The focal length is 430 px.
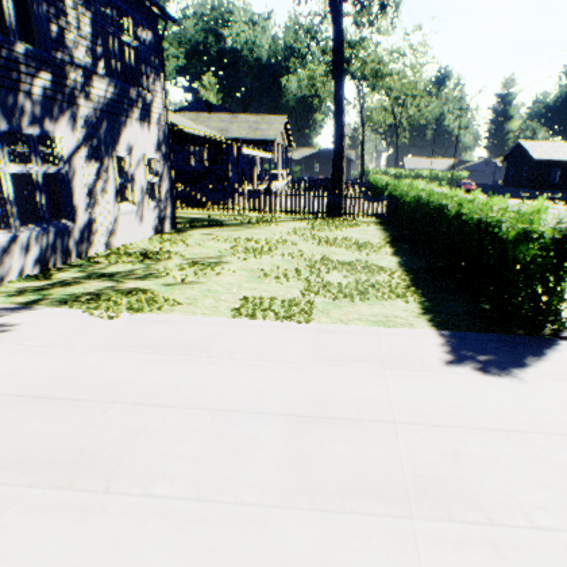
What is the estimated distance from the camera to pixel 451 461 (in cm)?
343

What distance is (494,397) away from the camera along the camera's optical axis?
4.51m

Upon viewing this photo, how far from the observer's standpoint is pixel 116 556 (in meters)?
2.56

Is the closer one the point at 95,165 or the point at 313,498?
the point at 313,498

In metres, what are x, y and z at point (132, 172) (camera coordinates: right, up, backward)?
(-4.45, 3.23, -13.97)

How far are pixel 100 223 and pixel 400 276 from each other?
8.03m

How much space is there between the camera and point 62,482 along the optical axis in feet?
10.6

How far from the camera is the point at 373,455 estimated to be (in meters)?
3.52

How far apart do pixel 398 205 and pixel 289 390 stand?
17681 mm

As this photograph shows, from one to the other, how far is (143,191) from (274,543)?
44.9 ft

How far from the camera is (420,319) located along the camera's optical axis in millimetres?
7180

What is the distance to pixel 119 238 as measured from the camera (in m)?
13.3

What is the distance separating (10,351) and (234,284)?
174 inches

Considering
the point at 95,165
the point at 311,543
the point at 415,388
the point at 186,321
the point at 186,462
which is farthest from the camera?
the point at 95,165

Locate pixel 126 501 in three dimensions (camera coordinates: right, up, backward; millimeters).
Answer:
(-1128, -1586, -3035)

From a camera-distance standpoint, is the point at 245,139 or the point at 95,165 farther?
the point at 245,139

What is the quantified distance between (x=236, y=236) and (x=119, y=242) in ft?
13.3

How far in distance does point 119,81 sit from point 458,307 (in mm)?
11274

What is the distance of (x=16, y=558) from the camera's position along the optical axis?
258cm

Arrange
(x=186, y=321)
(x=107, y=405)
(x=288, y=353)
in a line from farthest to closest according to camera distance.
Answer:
(x=186, y=321) → (x=288, y=353) → (x=107, y=405)

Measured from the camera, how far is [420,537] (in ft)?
8.66

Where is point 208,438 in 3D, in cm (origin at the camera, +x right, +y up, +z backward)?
(-66, -141, -380)

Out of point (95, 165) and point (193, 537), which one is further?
point (95, 165)
